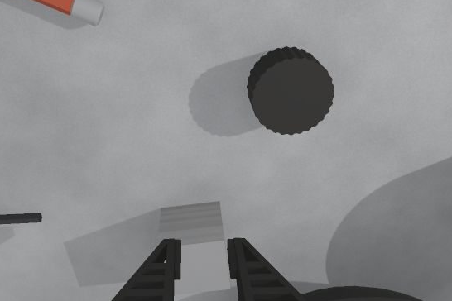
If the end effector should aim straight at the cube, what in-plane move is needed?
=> It needs 0.1 in left and 1.1 in down.
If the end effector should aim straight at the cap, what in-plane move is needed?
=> It needs 1.4 in right and 1.5 in up.
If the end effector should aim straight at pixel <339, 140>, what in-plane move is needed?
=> It needs 2.6 in right and 0.3 in up.
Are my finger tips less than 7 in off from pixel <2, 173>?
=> yes
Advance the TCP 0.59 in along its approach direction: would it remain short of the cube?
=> yes
